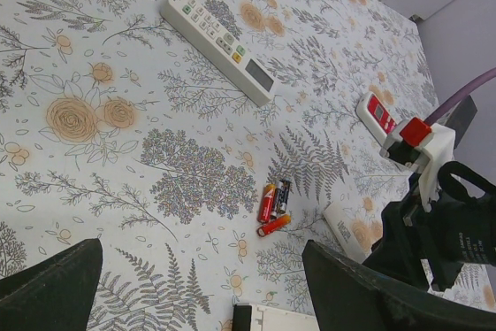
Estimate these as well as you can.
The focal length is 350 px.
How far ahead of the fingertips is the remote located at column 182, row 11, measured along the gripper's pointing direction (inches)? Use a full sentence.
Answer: The along-axis distance from the fingertips to the remote located at column 182, row 11 works out to 11.4 in.
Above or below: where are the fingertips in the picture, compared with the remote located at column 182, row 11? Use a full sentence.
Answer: In the picture, the fingertips are below the remote located at column 182, row 11.
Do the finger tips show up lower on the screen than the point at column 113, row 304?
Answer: No.
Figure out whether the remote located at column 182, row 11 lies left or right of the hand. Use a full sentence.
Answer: From the hand's current position, the remote located at column 182, row 11 is to the left.
